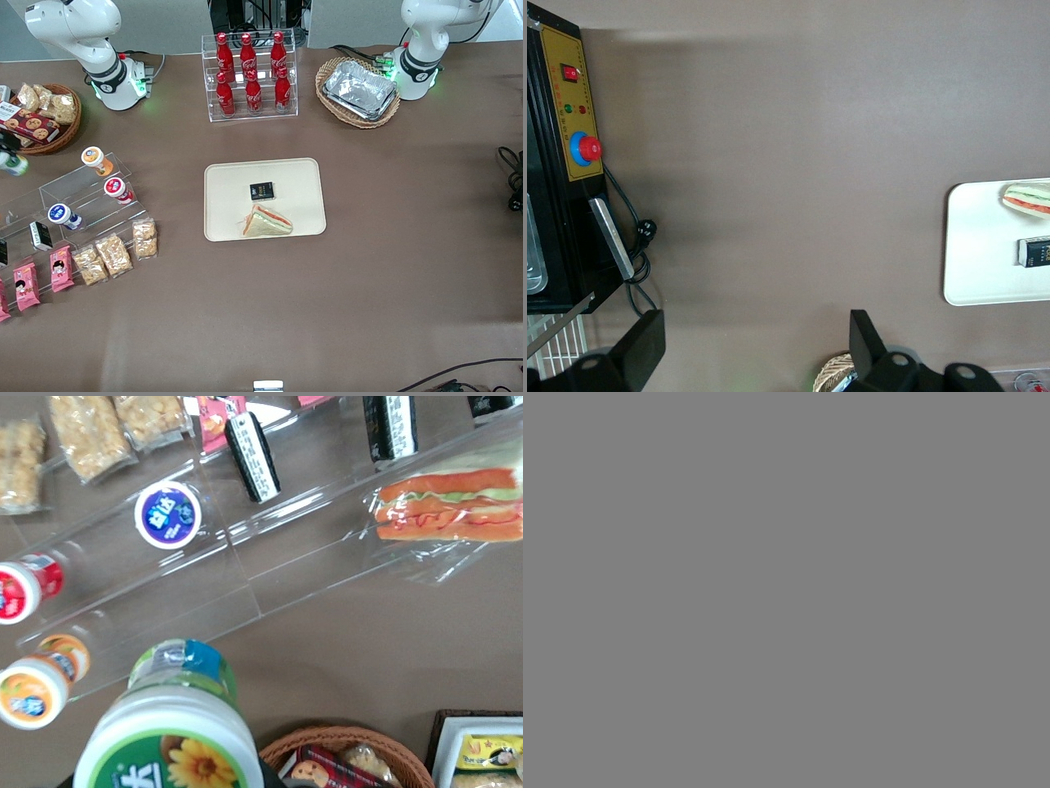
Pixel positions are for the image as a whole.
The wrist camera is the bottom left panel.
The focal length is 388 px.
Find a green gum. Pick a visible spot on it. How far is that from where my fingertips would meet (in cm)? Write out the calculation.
Where the fingertips would meet: pixel (182, 751), depth ≈ 15.5 cm
Green gum: pixel (169, 778), depth ≈ 10.8 cm
Forward = object depth − fingertip depth = 10.8 − 15.5 = -4.7 cm
Right of the fingertips ≈ -0.1 cm
Down from the fingertips ≈ -0.8 cm
Total distance = √(forward² + right² + down²) = √((-4.7)² + (-0.1)² + (-0.8)²) = 4.8 cm
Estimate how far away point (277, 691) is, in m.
0.549
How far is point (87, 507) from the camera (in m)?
0.480
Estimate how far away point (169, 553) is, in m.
0.493
